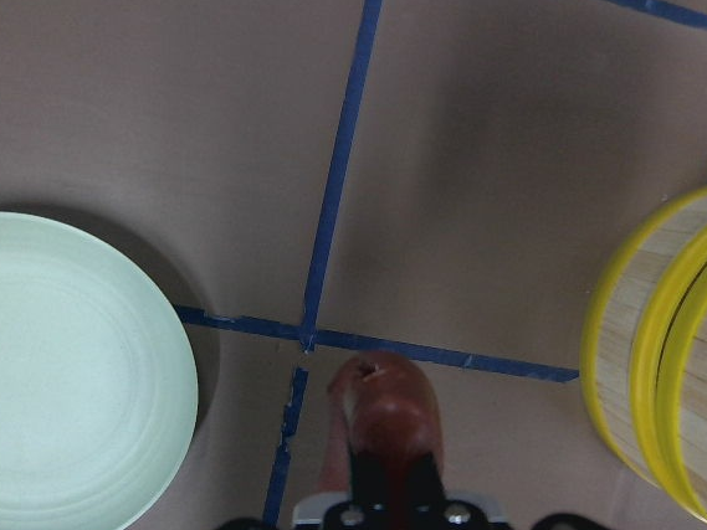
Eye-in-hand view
[request] Can you tell if pixel (700,330) is more than 60 centimetres away from the camera?
[reply] Nope
[request] Can you tell if pixel (480,421) is more than 20 centimetres away from the camera?
[reply] Yep
[request] Can you tell if pixel (283,356) is more than 15 centimetres away from the camera?
[reply] Yep
[request] Can you tell if pixel (164,119) is more than 20 centimetres away from the camera?
[reply] Yep
